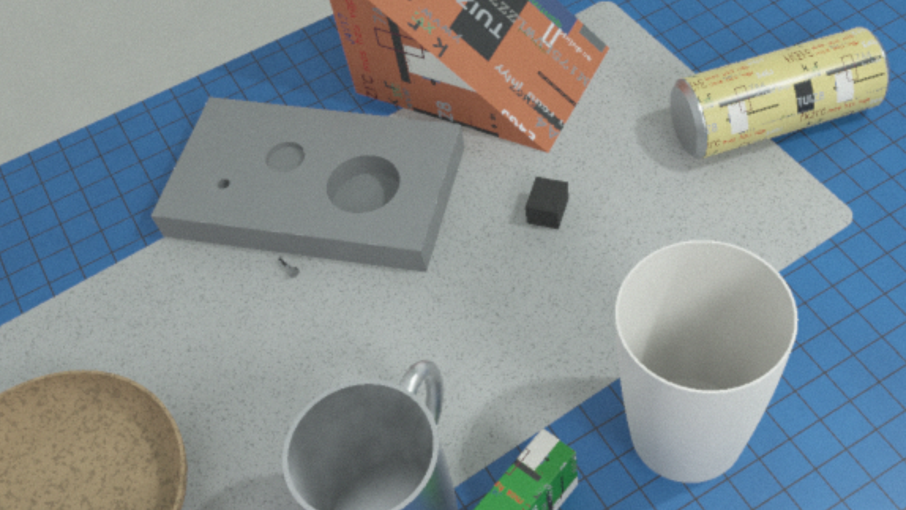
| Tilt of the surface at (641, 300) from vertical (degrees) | 3 |
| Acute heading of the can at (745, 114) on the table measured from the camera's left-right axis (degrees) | 16 |
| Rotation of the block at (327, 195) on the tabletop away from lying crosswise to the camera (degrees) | 14 |
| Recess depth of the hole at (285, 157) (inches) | 0.2 |
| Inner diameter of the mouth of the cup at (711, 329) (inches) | 3.2 |
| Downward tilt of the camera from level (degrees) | 54 |
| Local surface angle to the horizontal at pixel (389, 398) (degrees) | 90 |
